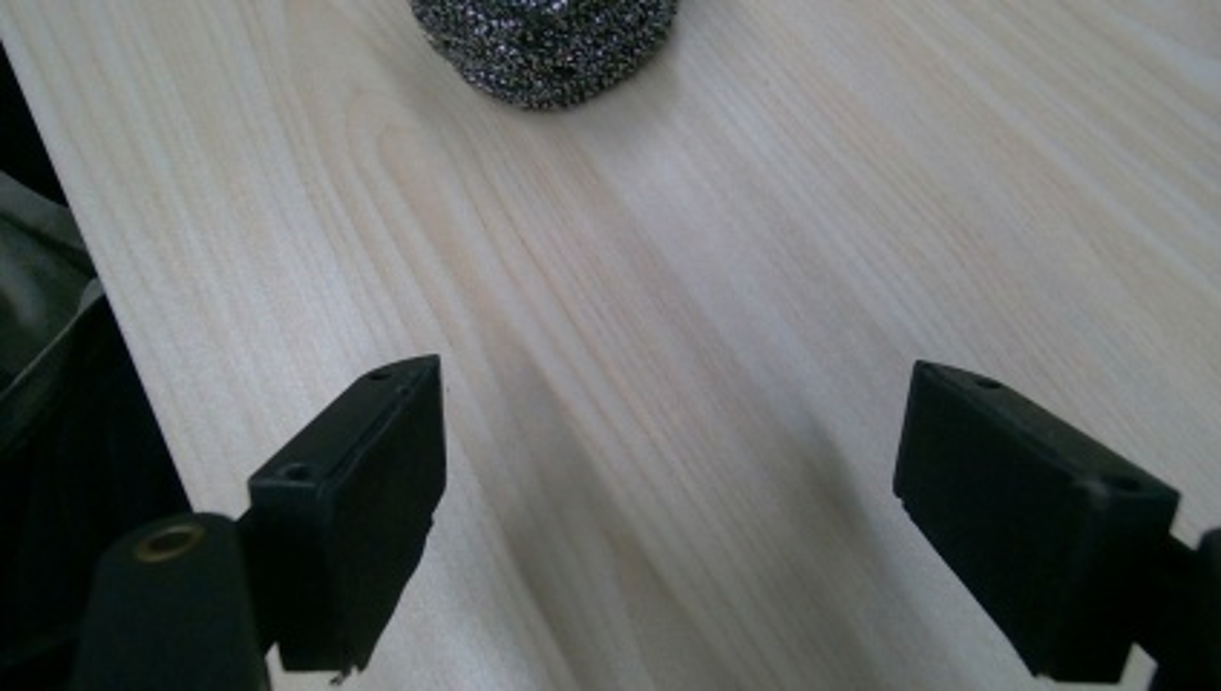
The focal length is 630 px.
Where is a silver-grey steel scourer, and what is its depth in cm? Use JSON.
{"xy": [545, 50], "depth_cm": 12.4}
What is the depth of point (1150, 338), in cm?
12.3
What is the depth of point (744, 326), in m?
0.13
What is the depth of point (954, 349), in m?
0.12
